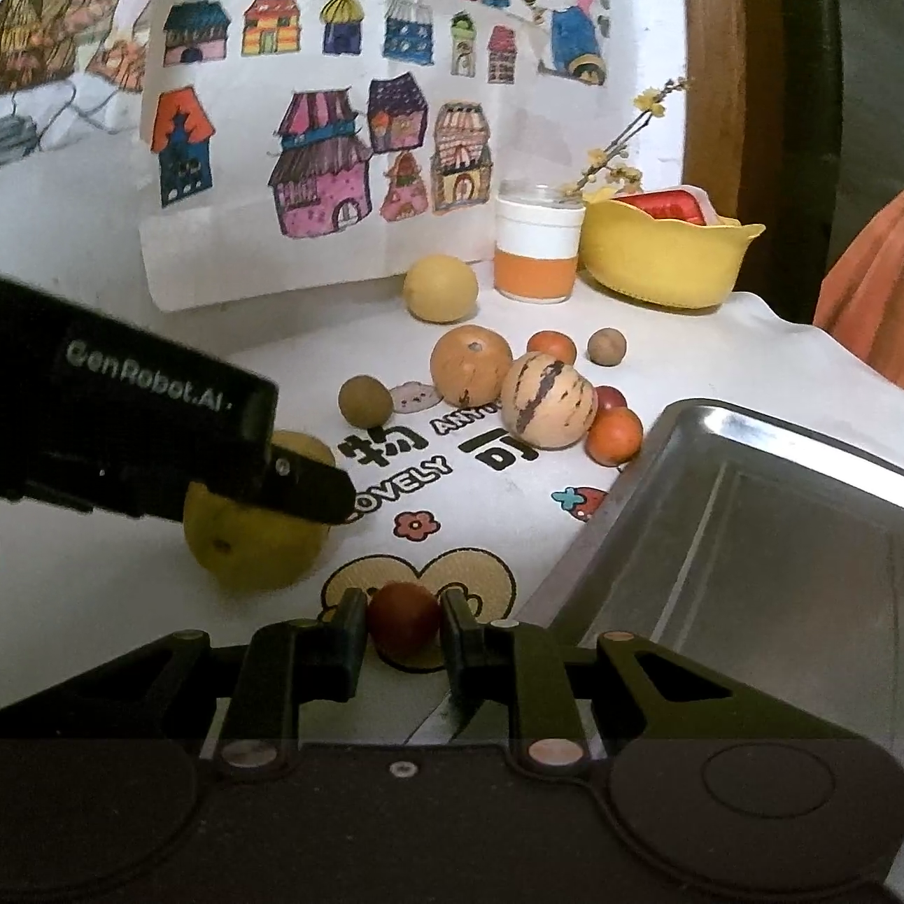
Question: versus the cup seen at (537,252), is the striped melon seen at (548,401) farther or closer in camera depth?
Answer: closer

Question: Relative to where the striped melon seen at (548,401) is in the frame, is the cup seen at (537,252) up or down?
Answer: up

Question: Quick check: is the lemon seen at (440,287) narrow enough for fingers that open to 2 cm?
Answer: no

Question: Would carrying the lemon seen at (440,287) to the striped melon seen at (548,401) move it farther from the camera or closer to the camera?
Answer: closer

